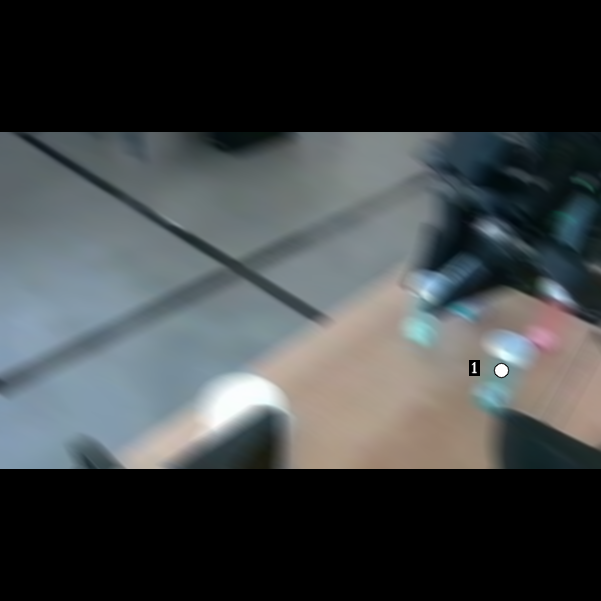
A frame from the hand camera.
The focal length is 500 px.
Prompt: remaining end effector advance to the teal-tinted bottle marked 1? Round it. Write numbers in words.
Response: Twenty-three centimetres

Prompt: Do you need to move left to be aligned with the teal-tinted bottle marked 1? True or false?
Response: False

